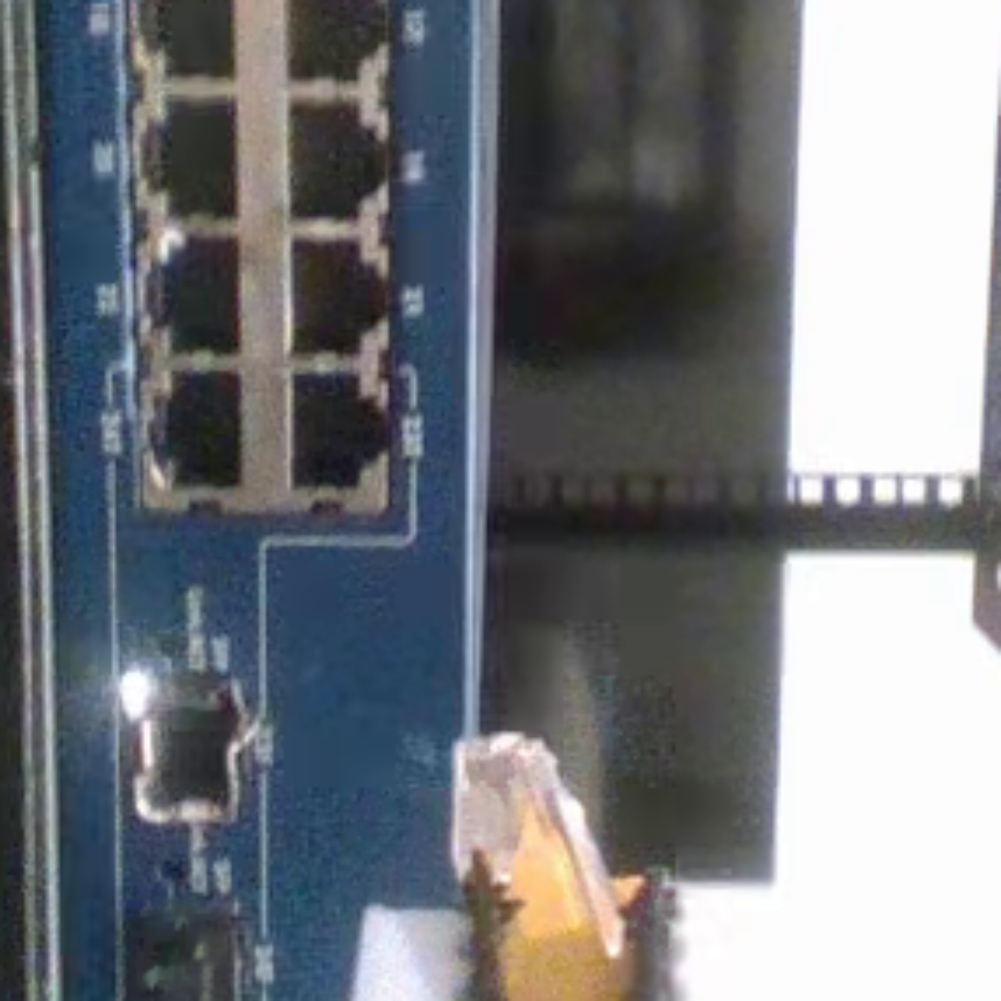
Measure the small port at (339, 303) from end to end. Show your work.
True span ≈ 1.1 cm
Edges: (339, 243), (339, 351)
Apparent span = 351 − 243 = 108 px
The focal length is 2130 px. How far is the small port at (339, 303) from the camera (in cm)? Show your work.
Depth = focal length × true span / apparent span = 2130 × 1.1 / 108 = 21.7 cm
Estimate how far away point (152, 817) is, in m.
0.23
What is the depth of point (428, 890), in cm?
23.3
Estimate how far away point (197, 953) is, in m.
0.23
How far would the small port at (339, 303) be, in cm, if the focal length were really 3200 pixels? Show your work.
Depth = focal length × true span / apparent span = 3200 × 1.1 / 108 = 32.6 cm
